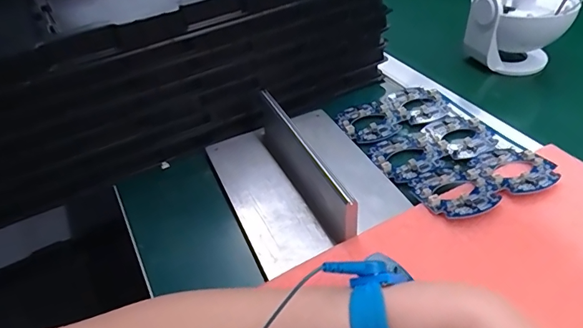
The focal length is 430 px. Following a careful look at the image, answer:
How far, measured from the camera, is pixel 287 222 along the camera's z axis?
14.62 inches

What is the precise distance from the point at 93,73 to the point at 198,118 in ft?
0.365

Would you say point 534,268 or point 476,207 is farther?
point 476,207

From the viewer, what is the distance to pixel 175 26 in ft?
1.253

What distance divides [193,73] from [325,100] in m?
0.171

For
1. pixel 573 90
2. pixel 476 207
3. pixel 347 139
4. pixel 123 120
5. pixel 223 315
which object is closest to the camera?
pixel 223 315

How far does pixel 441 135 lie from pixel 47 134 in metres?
0.375

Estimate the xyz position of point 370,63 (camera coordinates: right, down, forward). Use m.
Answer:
(0.097, -0.123, 0.528)

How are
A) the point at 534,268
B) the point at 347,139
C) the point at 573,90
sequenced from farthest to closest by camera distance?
the point at 573,90 > the point at 347,139 > the point at 534,268

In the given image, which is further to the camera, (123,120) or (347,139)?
(347,139)

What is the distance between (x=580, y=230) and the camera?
332 mm

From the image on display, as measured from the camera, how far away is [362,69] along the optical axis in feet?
1.722

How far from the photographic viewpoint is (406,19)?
1734 mm

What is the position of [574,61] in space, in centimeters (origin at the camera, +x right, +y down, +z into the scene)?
(36.4, -13.2, 55.3)

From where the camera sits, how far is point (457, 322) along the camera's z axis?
20.1 centimetres

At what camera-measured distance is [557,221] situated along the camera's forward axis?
33.8cm

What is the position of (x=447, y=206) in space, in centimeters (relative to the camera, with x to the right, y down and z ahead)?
(12.6, 3.5, 34.8)

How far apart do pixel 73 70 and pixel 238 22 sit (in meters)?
0.154

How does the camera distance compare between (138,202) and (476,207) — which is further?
(138,202)

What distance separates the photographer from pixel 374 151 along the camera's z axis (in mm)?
436

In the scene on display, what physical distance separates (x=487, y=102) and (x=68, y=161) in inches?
19.87

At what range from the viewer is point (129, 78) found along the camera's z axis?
1.254 ft

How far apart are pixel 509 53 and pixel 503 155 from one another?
0.200m
